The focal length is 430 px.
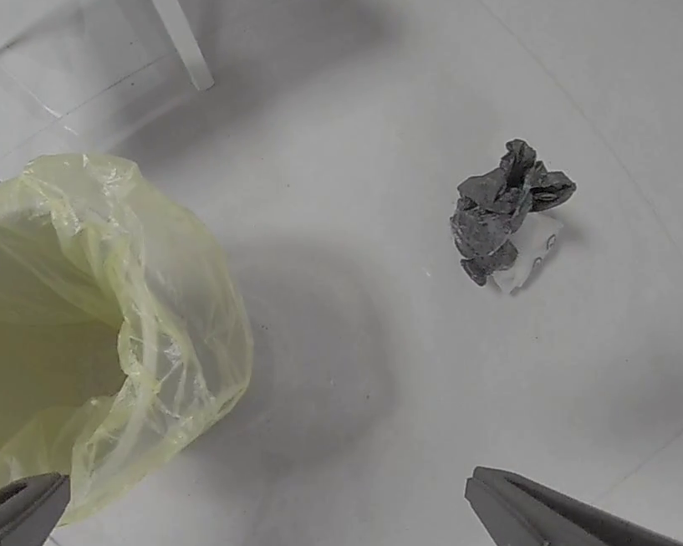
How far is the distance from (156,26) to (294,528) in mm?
733

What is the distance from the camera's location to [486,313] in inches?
19.07

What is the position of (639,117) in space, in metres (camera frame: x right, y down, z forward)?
(0.430, -0.213, 0.546)

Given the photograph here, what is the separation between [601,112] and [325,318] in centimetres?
47.2

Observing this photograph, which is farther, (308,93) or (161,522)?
(308,93)

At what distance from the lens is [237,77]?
56.1 centimetres

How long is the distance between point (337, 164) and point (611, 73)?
43.7 centimetres

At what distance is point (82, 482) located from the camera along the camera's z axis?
201mm

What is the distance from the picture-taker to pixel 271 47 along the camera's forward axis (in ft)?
1.88

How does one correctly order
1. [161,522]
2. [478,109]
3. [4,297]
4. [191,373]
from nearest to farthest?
1. [191,373]
2. [4,297]
3. [161,522]
4. [478,109]

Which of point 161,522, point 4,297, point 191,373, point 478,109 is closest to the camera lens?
point 191,373

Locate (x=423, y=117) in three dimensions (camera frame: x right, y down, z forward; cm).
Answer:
(10.9, -19.8, 54.2)

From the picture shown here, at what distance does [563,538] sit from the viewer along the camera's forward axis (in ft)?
0.23

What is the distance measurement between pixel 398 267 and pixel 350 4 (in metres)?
0.41

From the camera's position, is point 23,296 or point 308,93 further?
point 308,93

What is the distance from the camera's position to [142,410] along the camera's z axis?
22.1 cm

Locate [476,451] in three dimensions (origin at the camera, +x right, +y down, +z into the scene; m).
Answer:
(0.149, 0.190, 0.449)

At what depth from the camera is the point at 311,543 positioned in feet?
1.39

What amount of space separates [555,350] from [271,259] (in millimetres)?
342

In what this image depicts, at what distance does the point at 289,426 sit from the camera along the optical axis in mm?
455

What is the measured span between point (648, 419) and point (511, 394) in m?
0.18

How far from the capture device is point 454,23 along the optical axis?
0.58m
